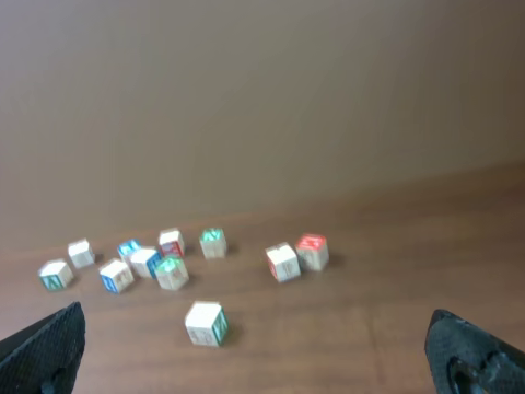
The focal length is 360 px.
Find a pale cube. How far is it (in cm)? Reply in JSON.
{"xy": [311, 246], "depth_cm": 43.6}
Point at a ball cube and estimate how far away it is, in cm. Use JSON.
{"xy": [56, 274], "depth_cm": 52.5}
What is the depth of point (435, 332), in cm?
9.1
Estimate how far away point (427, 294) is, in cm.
36.1
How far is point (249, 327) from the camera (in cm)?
37.4
